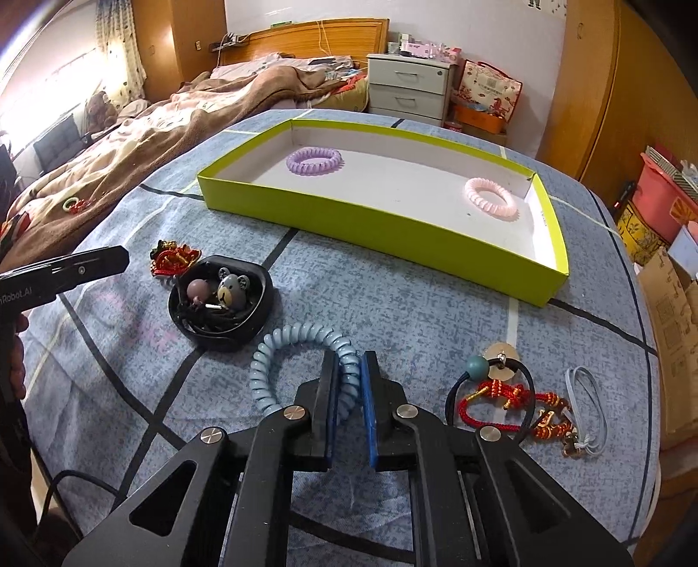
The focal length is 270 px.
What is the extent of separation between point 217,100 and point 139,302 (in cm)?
113.8

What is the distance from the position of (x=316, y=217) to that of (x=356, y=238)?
28 mm

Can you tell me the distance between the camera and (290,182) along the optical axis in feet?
0.722

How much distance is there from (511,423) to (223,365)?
0.481 ft

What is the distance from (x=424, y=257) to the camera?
0.153m

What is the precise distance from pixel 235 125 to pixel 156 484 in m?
0.459

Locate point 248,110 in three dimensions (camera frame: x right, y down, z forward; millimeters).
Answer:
(-279, -516, 591)

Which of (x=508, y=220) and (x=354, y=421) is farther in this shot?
(x=508, y=220)

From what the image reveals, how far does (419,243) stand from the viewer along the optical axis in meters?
0.146

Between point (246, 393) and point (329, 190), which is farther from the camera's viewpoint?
point (329, 190)

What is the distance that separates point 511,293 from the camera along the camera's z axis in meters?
0.144

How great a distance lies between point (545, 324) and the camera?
0.134 m

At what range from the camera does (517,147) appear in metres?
1.260

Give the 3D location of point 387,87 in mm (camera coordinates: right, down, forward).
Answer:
(193, -990, 1004)

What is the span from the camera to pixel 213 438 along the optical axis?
2.44 inches

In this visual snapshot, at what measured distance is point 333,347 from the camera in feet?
0.417

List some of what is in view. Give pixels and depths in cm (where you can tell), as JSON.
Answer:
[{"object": "teal bead", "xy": [477, 367], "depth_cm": 11.3}, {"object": "pale blue spiral hair tie", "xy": [301, 357]}, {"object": "red-and-gold knotted charm", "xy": [172, 257], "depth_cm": 15.4}, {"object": "black oval dish", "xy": [220, 305], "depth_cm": 13.7}, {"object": "lime-walled cardboard tray", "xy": [374, 222], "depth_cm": 14.8}, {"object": "lilac spiral tie", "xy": [313, 161]}]

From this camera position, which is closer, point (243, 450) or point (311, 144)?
point (243, 450)
